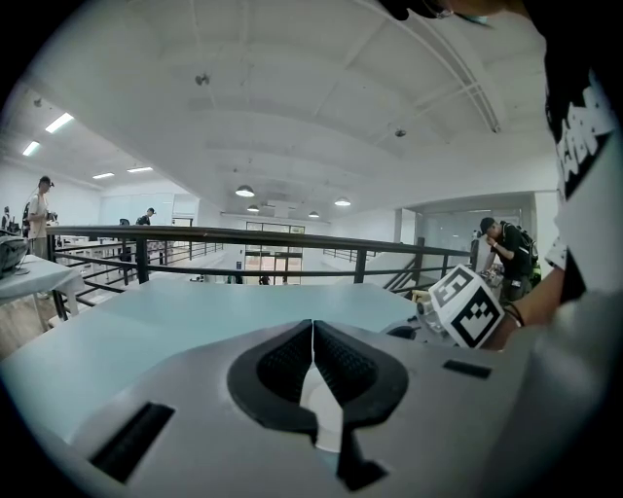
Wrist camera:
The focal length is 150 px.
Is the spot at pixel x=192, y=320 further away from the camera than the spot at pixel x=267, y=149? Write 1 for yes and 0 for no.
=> 0
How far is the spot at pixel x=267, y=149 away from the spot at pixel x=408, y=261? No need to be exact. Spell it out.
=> Four hundred sixty-three centimetres
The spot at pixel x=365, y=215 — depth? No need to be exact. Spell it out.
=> Five hundred sixteen centimetres
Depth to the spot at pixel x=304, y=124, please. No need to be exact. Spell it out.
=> Two hundred seventy-two centimetres
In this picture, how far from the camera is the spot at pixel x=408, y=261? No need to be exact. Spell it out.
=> Three hundred fifteen centimetres
